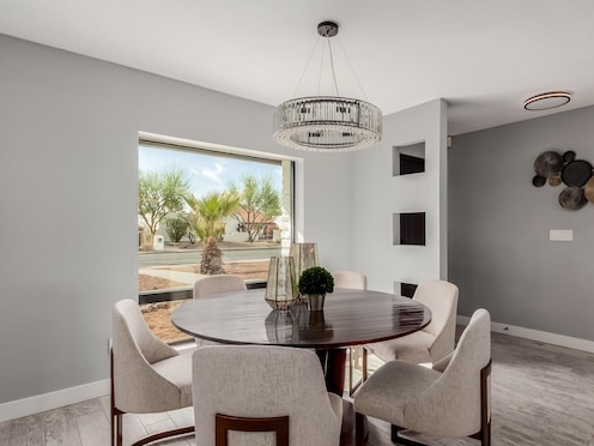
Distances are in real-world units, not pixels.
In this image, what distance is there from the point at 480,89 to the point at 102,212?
130 inches

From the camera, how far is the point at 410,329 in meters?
1.62

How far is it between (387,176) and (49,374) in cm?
342

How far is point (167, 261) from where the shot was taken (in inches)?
134

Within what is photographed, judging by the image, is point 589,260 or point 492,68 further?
point 589,260

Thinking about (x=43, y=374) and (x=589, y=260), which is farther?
(x=589, y=260)

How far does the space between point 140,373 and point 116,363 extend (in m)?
0.14

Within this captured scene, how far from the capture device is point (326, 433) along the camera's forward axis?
4.06ft

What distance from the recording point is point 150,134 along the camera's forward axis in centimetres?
315

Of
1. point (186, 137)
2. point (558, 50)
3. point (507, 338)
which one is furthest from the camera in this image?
point (507, 338)

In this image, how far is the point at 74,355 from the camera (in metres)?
2.72

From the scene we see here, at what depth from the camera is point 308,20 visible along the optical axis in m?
2.27

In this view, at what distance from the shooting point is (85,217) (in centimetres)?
280

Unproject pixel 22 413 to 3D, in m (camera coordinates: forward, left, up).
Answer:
(2.51, 1.79, -1.24)

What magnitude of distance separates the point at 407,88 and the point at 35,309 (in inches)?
131

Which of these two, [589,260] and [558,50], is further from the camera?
[589,260]

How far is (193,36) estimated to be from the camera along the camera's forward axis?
2511 mm

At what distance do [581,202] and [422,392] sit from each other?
3281 millimetres

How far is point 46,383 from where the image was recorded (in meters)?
2.61

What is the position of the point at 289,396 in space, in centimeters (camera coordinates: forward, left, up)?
(115, 2, -54)

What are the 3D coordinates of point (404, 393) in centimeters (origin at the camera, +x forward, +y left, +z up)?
(160, -48, -76)

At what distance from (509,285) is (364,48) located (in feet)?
10.6

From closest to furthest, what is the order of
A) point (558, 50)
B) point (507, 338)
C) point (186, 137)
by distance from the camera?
point (558, 50)
point (186, 137)
point (507, 338)
